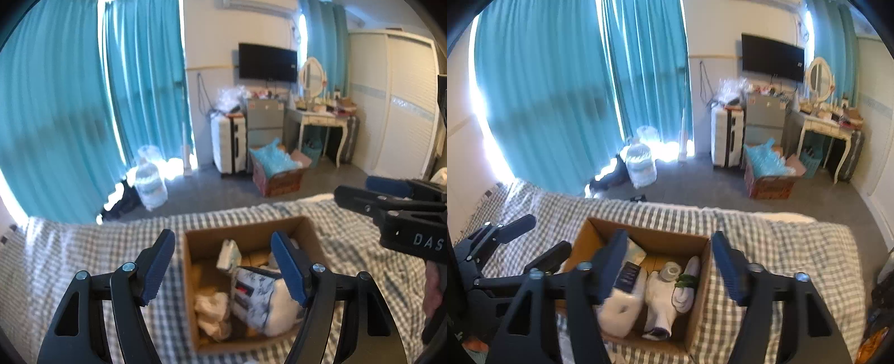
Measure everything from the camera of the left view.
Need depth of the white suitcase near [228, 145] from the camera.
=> Around 64 in.
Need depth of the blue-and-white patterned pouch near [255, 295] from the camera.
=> Around 8 in.
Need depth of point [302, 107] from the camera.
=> Around 65 in.
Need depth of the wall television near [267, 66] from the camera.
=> Around 60 in.
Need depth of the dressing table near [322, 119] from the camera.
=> Around 62 in.
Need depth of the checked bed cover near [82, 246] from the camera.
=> Around 12 in.
